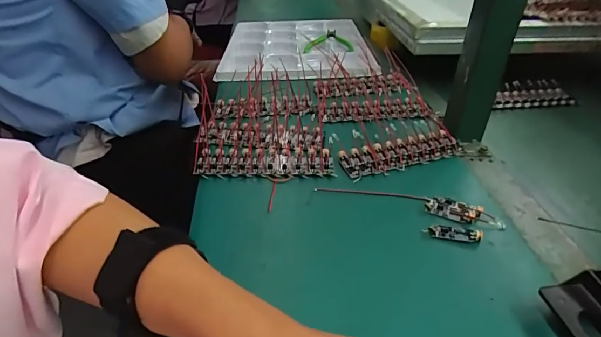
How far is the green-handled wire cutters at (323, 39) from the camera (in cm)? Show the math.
Endpoints: (303, 49), (353, 47)
Actual size ≈ 10.3 cm
Apparent size = √((353 − 303)² + (49 − 47)²) = 50 px
Focal length ≈ 400 px
Depth = focal length × actual size / apparent size = 400 × 10.3 / 50 = 82.4 cm
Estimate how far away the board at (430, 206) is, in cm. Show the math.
Endpoints: (314, 188), (502, 229)
Actual size ≈ 19.7 cm
Apparent size = √((502 − 314)² + (229 − 188)²) = 192 px
Depth = focal length × actual size / apparent size = 400 × 19.7 / 192 = 41.0 cm
